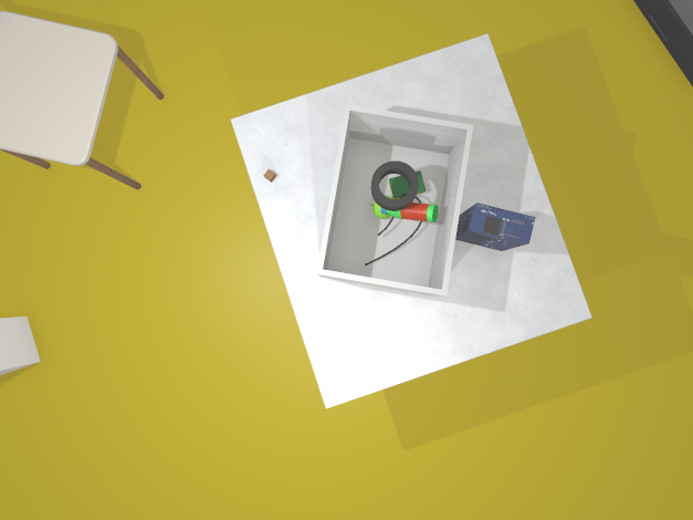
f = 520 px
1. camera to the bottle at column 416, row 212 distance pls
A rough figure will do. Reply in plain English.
Approximately 1.3 m.
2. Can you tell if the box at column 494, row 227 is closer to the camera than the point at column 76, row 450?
yes
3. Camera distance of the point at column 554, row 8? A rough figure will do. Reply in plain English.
Approximately 2.2 m.
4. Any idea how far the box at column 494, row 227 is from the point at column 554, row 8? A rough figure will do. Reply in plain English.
Just about 1.4 m.
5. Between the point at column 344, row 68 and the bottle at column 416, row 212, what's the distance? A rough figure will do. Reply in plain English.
The distance is about 1.1 m.
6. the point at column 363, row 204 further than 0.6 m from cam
yes
